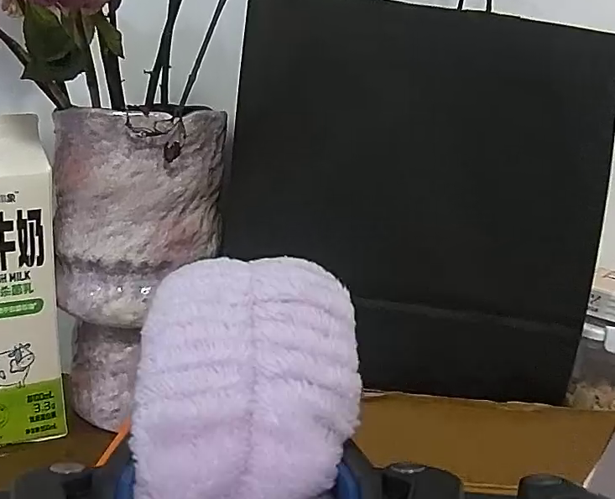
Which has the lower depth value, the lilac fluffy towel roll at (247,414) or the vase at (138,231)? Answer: The lilac fluffy towel roll.
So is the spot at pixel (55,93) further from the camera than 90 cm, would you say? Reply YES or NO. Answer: NO.
